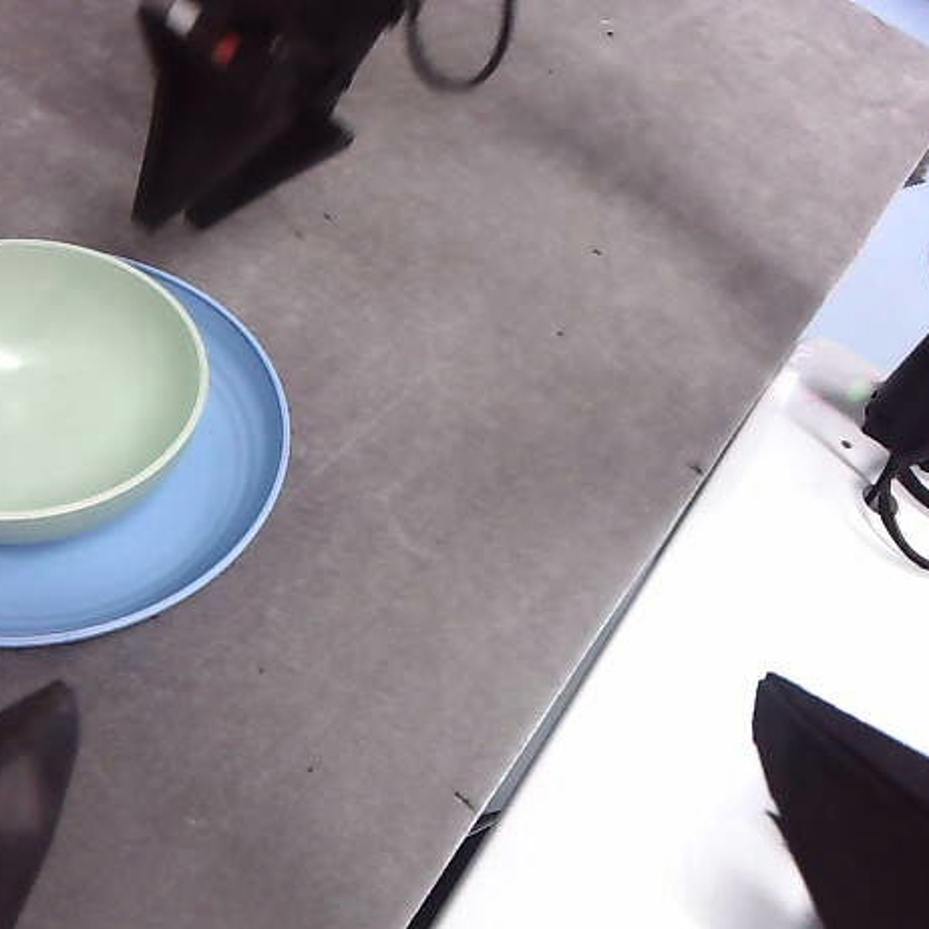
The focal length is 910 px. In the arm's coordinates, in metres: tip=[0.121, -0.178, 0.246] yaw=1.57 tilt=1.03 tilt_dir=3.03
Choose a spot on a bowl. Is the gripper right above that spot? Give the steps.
Bowl: pixel (9, 381)
Going straight down, the gripper lands: below the image
Gap right in the image ≈ -0.149 m
Gap up in the image ≈ 0.239 m
Image right, in the arm's axes = (cos(yaw), sin(yaw)) = (cos(1.57), sin(1.57)) = (0.001, 1.000)
Image up, in the arm's axes = (-sin(yaw), cos(yaw)) = (-1.000, 0.001)
Move = gap right × image right + gap up × image up = -0.149 × (0.001, 1.000) + 0.239 × (-1.000, 0.001) = (-0.239, -0.149) m
Goal = tip + move = (0.121, -0.178) + (-0.239, -0.149) = (-0.118, -0.327) m
Length of the move = √((-0.239)² + (-0.149)²) = 0.282 m
Lined up (within 0.02 m)? 0.282 ≥ 0.02, so no
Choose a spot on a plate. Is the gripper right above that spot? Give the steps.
Plate: pixel (21, 584)
Going straight down, the gripper lands: below the image
Gap right in the image ≈ -0.119 m
Gap up in the image ≈ 0.139 m
Image right, in the arm's axes = (cos(yaw), sin(yaw)) = (cos(1.57), sin(1.57)) = (0.001, 1.000)
Image up, in the arm's axes = (-sin(yaw), cos(yaw)) = (-1.000, 0.001)
Move = gap right × image right + gap up × image up = -0.119 × (0.001, 1.000) + 0.139 × (-1.000, 0.001) = (-0.139, -0.119) m
Goal = tip + move = (0.121, -0.178) + (-0.139, -0.119) = (-0.018, -0.297) m
Length of the move = √((-0.139)² + (-0.119)²) = 0.183 m
Lined up (within 0.02 m)? 0.183 ≥ 0.02, so no
